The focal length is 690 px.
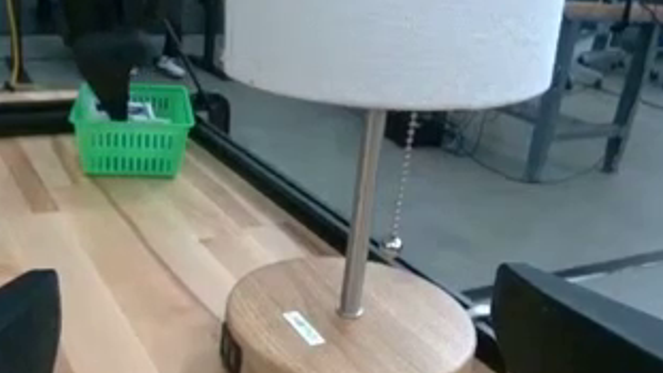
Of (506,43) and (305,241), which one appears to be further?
(305,241)

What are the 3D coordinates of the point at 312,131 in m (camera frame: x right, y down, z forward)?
(-0.119, -0.301, 3.817)

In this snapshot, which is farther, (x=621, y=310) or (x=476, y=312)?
(x=476, y=312)

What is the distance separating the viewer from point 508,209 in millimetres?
3100

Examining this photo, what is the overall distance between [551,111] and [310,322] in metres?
3.25

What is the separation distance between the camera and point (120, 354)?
38.2cm

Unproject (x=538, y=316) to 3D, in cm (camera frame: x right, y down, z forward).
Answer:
(2.7, 1.8, 9.9)

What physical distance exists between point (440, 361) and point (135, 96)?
0.48m

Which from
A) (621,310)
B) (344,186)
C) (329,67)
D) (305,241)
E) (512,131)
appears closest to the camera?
(621,310)

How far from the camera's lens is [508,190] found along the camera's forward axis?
3329 millimetres

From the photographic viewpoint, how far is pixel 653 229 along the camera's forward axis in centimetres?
309.5

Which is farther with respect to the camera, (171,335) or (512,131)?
(512,131)

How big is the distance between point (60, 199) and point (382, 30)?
15.46 inches

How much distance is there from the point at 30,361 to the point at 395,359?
28.9cm

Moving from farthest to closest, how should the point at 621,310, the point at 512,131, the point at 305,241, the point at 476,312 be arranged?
the point at 512,131
the point at 305,241
the point at 476,312
the point at 621,310

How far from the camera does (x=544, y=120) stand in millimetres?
3453

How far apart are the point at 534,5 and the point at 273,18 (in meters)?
0.10

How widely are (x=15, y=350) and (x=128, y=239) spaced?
44.9 centimetres

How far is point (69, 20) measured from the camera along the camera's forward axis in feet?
1.85

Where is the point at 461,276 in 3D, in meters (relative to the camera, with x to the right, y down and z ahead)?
(0.432, 0.307, 2.470)

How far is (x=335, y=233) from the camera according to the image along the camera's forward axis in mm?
562

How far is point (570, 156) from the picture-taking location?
393.5 centimetres

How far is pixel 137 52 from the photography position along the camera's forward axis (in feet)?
1.80
